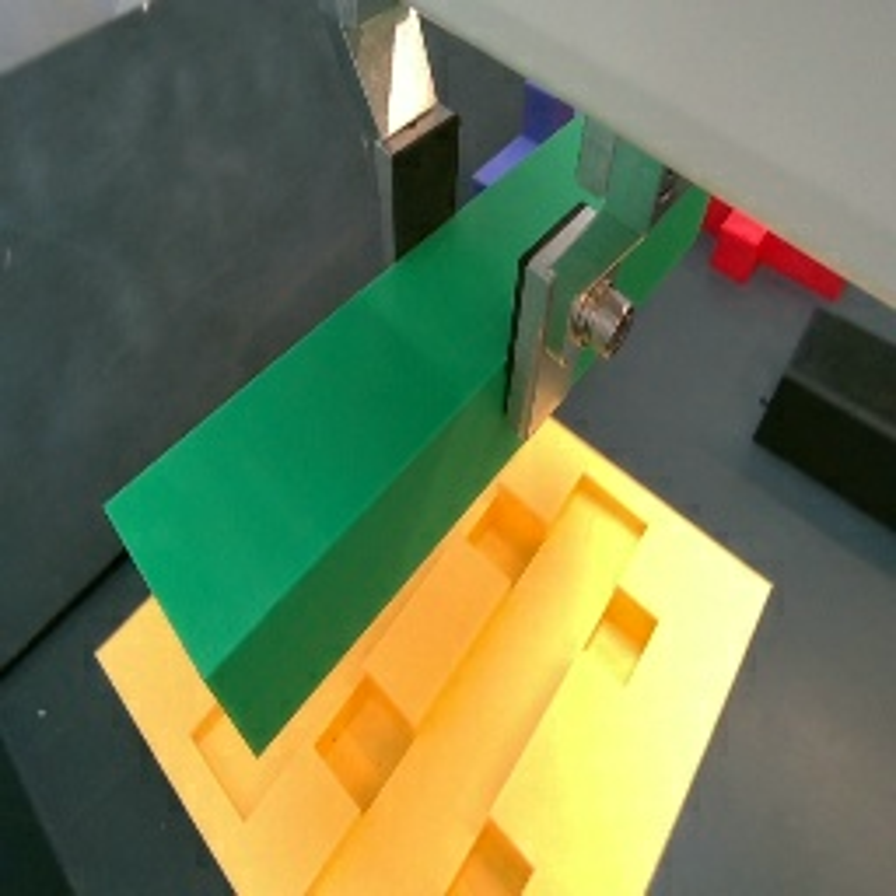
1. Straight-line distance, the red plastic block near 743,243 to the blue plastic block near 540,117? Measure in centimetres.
18.1cm.
